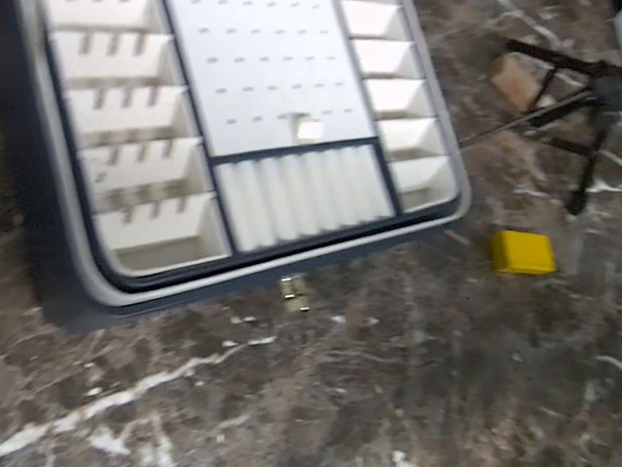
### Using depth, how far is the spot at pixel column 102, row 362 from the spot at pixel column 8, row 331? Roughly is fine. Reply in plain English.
Roughly 45 millimeters in a straight line.

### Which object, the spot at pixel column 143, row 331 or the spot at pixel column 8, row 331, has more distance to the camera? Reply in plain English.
The spot at pixel column 143, row 331, I'd say.

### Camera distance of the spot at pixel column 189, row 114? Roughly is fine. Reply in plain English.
233 millimeters.

